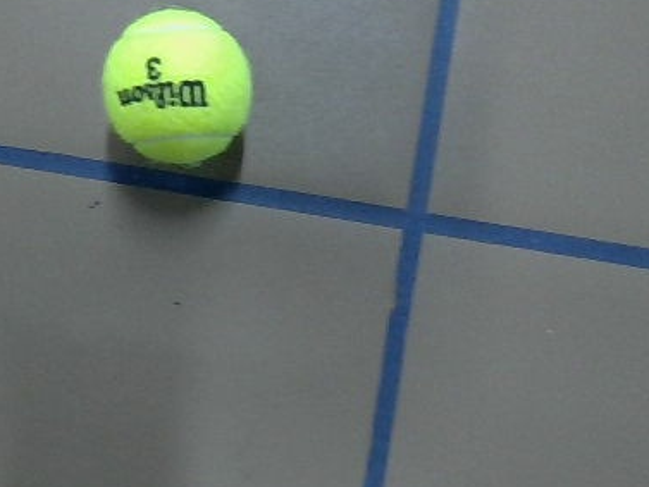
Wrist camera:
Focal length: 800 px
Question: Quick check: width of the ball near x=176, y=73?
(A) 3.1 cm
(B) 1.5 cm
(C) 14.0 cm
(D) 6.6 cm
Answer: D

